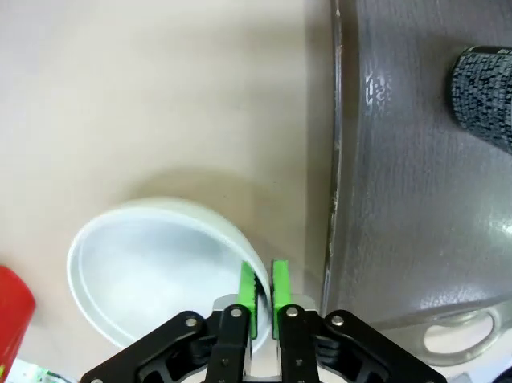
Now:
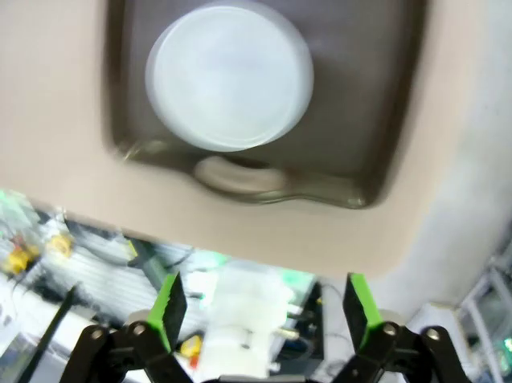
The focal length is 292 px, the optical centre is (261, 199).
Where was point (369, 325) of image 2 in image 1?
on the gripper
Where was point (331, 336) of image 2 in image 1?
hidden
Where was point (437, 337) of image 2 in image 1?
on the gripper
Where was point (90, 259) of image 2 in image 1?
out of view
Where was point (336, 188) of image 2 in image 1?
out of view
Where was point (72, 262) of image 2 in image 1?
out of view
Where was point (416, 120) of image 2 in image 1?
out of view
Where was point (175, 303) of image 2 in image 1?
on the gripper
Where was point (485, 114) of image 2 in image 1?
hidden
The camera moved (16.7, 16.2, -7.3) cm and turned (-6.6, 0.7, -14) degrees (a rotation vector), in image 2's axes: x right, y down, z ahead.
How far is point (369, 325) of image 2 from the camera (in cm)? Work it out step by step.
In image 1: it moves with the camera, so can't triangulate
Depth ≈ 9.2 cm
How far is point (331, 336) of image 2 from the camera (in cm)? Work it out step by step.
In image 1: hidden, so can't triangulate
Depth ≈ 183.5 cm
